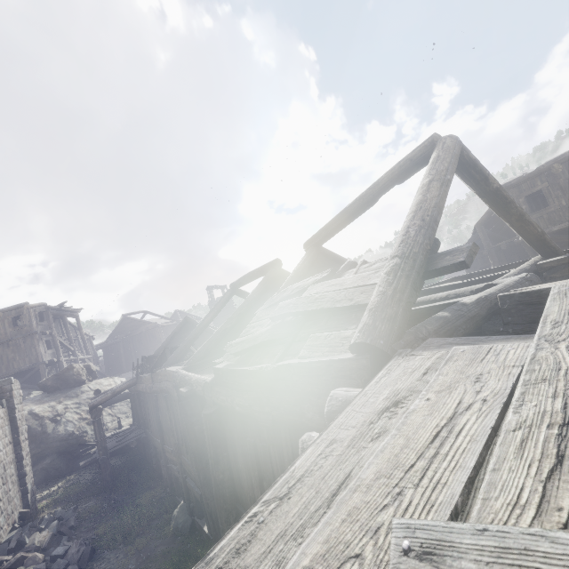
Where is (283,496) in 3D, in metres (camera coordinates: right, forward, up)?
(-0.01, 1.48, -1.10)

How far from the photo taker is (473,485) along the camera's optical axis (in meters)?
1.07

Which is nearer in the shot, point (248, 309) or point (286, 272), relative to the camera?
point (248, 309)

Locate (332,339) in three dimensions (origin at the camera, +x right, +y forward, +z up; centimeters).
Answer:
(61, 360, -69)

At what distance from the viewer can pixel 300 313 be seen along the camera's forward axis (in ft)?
16.0

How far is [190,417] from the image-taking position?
26.4 ft

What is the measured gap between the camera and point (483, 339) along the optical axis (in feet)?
7.11

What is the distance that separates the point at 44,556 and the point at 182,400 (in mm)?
7882

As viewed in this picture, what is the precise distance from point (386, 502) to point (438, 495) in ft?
0.67

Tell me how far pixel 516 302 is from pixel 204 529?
987 centimetres

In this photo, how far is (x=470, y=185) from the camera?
622 cm

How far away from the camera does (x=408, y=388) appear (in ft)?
6.15

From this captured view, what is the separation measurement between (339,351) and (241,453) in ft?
11.9

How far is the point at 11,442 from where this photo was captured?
12984 mm

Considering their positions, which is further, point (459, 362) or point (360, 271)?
point (360, 271)

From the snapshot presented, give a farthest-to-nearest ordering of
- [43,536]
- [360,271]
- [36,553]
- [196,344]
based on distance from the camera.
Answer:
[196,344] → [43,536] → [36,553] → [360,271]

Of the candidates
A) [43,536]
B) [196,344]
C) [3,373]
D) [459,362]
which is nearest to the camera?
[459,362]

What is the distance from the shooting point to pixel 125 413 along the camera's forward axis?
23.8m

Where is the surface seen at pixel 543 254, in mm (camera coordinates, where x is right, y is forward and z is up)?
(7053, 7742, 811)

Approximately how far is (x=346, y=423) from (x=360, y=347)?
105 cm

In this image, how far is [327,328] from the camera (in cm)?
406

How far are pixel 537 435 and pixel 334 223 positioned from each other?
25.4 feet

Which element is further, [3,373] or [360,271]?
[3,373]
